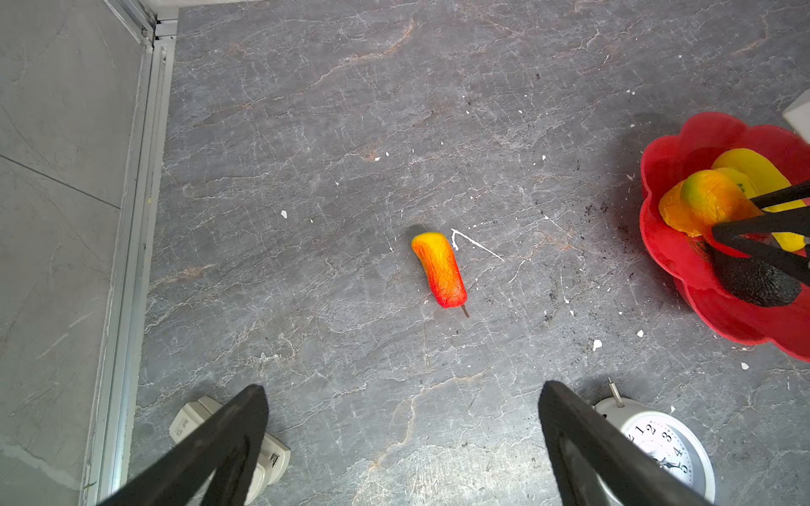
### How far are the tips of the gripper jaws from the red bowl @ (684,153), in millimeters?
449mm.

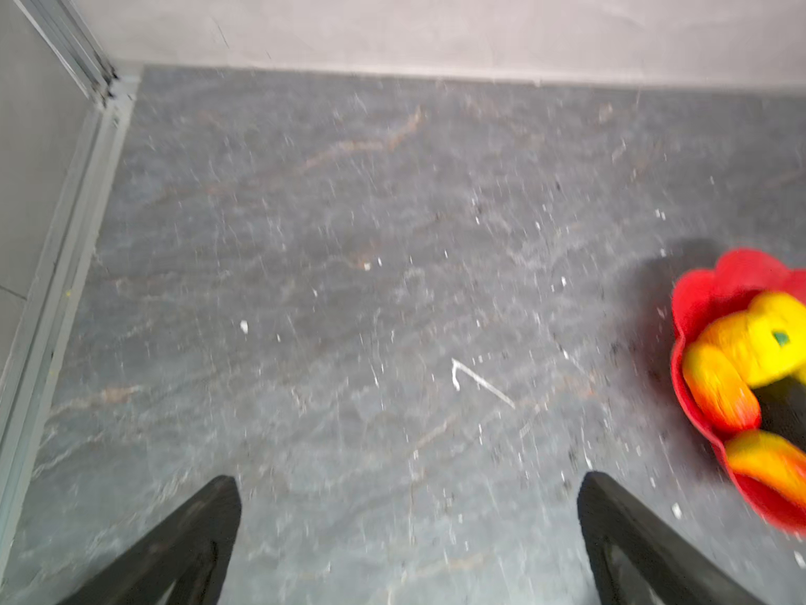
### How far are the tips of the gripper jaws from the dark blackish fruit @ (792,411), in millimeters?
410mm.

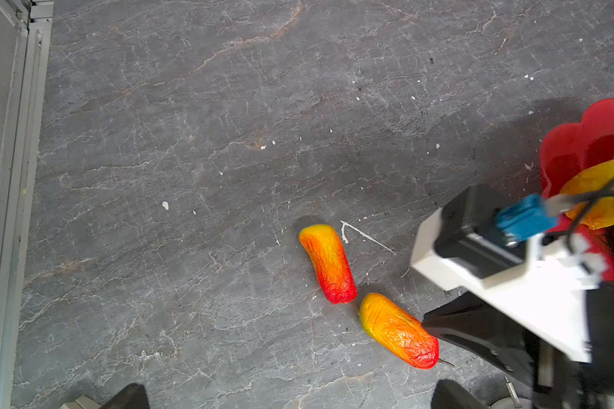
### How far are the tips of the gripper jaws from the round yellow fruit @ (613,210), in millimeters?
398mm.

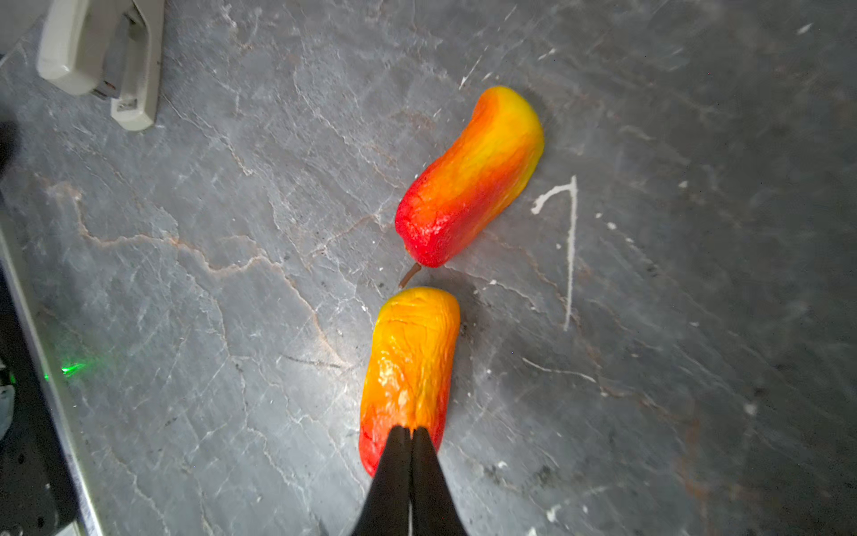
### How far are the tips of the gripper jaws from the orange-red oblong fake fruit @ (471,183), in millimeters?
89mm.

